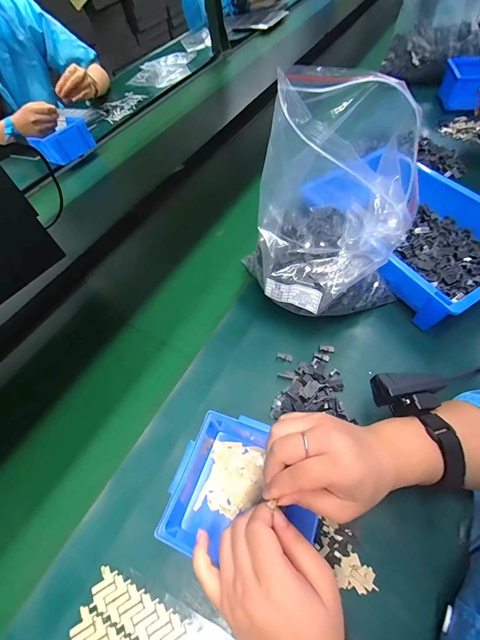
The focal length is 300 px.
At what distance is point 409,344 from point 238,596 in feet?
1.184

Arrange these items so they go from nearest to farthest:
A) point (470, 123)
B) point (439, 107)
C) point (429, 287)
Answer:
1. point (429, 287)
2. point (470, 123)
3. point (439, 107)

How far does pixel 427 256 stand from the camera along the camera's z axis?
0.446 m

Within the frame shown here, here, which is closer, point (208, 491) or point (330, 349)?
point (208, 491)

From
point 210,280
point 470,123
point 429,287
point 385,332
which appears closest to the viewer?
point 429,287

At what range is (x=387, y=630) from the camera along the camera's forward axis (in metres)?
0.264

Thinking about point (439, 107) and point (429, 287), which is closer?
point (429, 287)

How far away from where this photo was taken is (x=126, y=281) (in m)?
0.618

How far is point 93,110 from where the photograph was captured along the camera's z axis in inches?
38.68

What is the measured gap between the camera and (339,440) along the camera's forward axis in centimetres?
23.8

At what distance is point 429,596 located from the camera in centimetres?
27.4

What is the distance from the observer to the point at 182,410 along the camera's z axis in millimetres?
385

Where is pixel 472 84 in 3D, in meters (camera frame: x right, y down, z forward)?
(0.509, -0.514, 0.648)

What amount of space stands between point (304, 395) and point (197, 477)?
157mm

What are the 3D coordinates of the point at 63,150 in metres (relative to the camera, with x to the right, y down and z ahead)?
(-0.456, -0.438, 0.766)

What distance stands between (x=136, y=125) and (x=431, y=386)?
106.7cm

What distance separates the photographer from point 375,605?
0.903 ft

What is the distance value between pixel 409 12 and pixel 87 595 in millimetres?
1327

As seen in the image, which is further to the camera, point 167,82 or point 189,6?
point 189,6

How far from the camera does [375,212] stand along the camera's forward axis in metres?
0.347

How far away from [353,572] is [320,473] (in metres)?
0.149

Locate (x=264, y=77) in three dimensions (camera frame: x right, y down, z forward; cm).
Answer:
(11.8, -116.4, 142.5)

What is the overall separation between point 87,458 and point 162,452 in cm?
13.8
